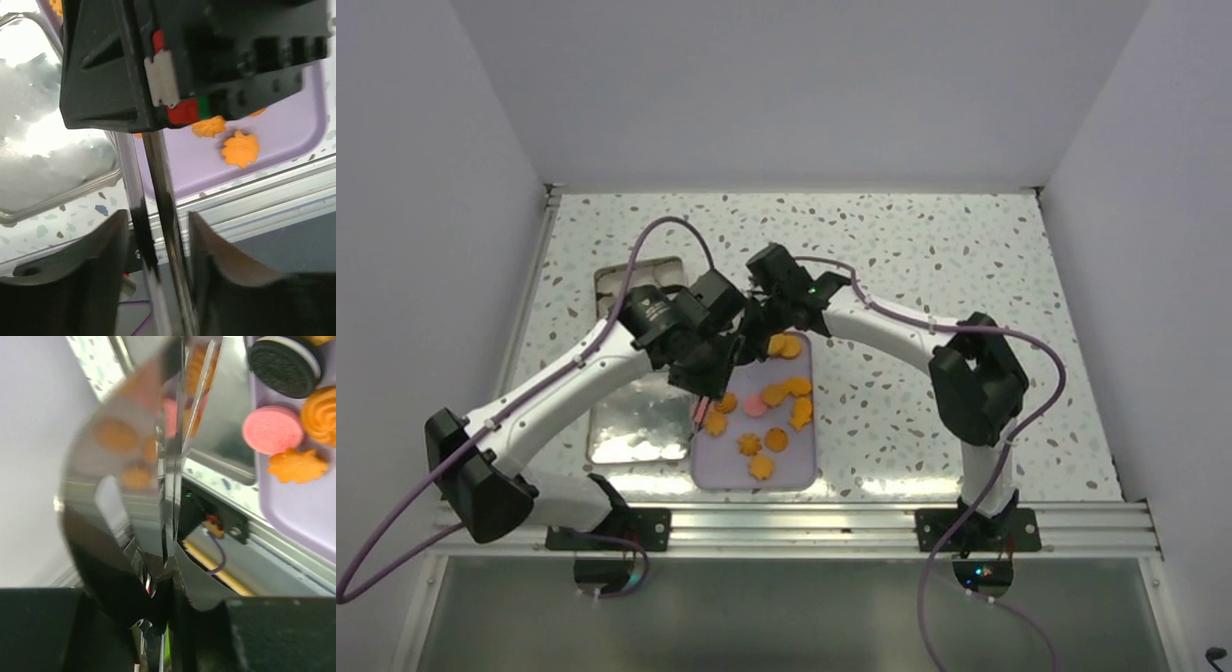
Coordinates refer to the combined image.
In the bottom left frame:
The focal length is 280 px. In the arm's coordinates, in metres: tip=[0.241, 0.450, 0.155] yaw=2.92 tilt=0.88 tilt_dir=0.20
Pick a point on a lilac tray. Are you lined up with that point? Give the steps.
Lilac tray: at (306, 518)
Spot straight below the gripper: (300, 413)
Gap right in the image ≈ 0.061 m
Gap up in the image ≈ -0.111 m
Image right, in the arm's axes = (cos(yaw), sin(yaw)) = (cos(2.92), sin(2.92)) = (-0.976, 0.220)
Image up, in the arm's axes = (-sin(yaw), cos(yaw)) = (-0.220, -0.976)
Move = gap right × image right + gap up × image up = 0.061 × (-0.976, 0.220) + (-0.111) × (-0.220, -0.976) = (-0.035, 0.122) m
Goal = tip + move = (0.241, 0.450) + (-0.035, 0.122) = (0.206, 0.572) m
Distance to move = √((-0.035)² + 0.122²) = 0.127 m
Lined up (within 0.02 m)? 0.127 ≥ 0.02, so no
